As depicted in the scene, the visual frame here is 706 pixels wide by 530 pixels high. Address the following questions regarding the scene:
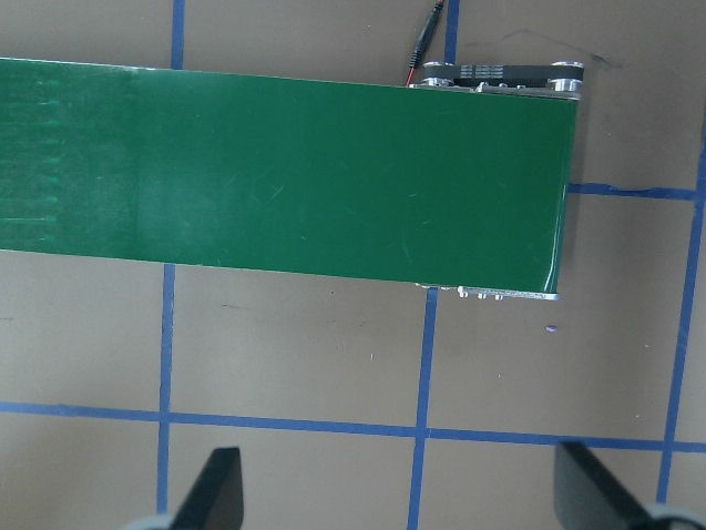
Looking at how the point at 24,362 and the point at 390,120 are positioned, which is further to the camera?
the point at 24,362

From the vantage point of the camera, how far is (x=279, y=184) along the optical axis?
0.394 m

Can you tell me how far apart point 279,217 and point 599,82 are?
305mm

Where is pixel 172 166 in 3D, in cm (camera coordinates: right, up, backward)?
(-13.8, 7.5, -39.3)

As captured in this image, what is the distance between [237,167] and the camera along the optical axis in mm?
393

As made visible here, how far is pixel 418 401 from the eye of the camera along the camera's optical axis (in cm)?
48.2

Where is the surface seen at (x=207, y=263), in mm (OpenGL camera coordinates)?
(-113, 1, -399)

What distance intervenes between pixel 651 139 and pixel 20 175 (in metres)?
0.527

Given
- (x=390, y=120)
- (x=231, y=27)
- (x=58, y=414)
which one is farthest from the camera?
(x=58, y=414)

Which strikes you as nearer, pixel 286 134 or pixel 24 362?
pixel 286 134

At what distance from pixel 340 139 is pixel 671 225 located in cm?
31.3

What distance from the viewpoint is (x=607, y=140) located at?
1.491 feet

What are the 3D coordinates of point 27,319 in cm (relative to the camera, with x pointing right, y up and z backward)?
(-30.3, -5.1, -47.8)

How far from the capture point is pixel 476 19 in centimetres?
44.4

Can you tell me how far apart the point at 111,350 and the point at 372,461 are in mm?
267

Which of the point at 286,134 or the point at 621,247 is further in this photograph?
the point at 621,247

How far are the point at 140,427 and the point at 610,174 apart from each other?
1.619 feet

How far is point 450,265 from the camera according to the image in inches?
15.67

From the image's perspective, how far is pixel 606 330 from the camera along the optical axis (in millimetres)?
473

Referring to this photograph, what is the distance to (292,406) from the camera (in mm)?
484

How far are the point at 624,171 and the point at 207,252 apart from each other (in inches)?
14.52

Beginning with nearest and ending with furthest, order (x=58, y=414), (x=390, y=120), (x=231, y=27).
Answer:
(x=390, y=120) → (x=231, y=27) → (x=58, y=414)

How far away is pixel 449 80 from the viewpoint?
0.401 meters
